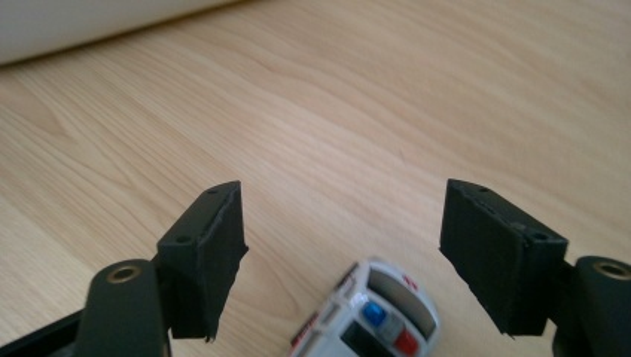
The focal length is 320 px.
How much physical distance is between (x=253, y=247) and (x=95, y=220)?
7.6cm

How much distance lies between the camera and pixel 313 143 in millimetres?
184

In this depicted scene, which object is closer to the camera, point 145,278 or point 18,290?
point 145,278

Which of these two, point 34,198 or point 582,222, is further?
point 582,222

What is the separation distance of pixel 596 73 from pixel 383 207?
201mm

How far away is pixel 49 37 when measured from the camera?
7.09 inches

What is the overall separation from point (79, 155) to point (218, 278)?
0.14 meters

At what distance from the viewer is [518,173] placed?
0.19 meters

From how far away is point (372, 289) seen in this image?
0.380 feet

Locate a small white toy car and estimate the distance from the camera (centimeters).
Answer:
(368, 316), 10.6 centimeters

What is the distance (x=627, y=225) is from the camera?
0.18m

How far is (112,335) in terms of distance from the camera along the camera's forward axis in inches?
1.92

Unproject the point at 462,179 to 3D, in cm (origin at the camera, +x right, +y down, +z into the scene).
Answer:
(8.3, 0.0, 18.2)

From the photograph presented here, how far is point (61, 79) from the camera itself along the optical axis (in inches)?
7.45

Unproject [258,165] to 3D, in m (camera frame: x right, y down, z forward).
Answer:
(-0.030, -0.007, 0.174)

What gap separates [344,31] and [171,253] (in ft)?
0.69

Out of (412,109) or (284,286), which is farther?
(412,109)

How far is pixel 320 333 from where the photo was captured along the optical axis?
108mm
